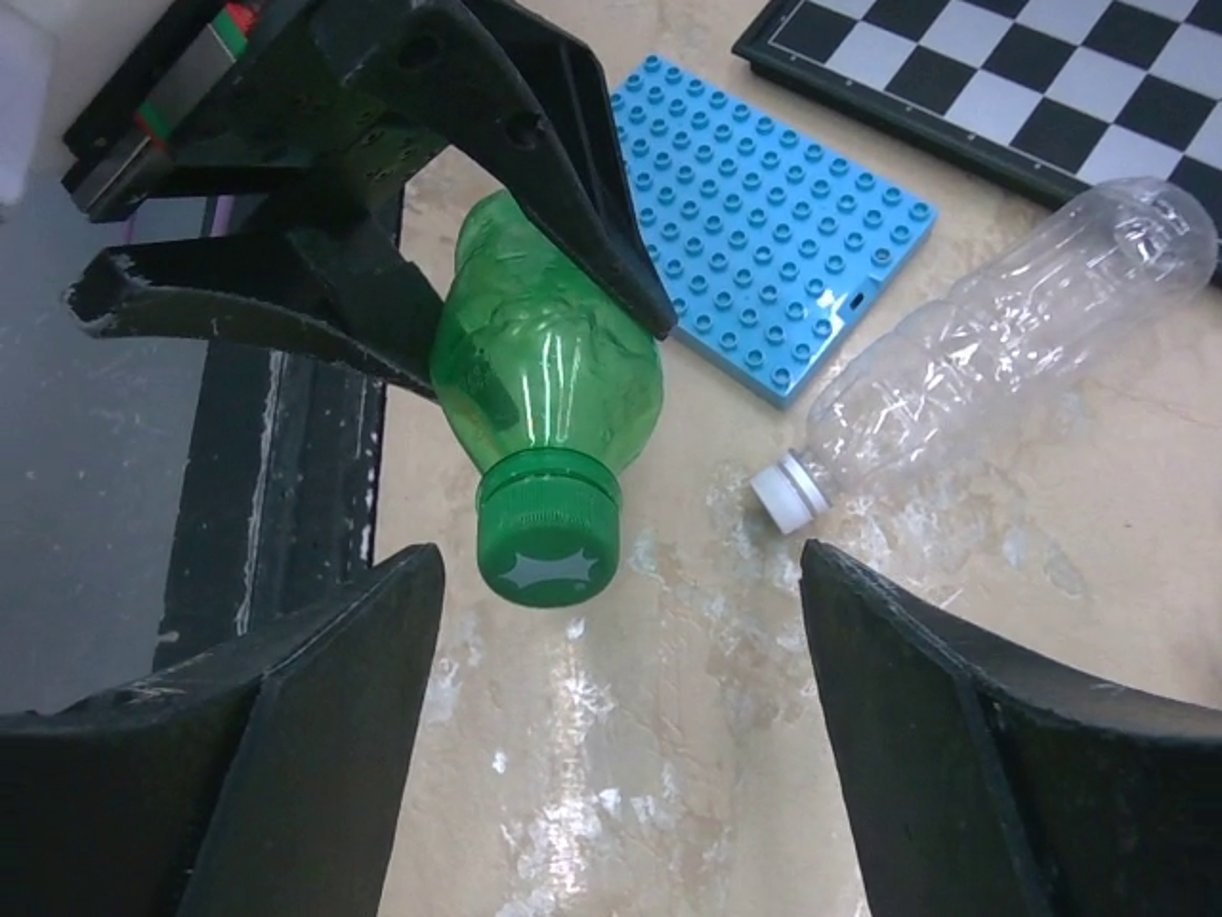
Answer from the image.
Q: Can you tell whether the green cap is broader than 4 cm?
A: no
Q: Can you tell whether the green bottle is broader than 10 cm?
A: no
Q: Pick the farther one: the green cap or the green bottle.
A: My answer is the green bottle.
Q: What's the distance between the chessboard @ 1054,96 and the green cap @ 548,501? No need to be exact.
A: Straight line: 38 cm.
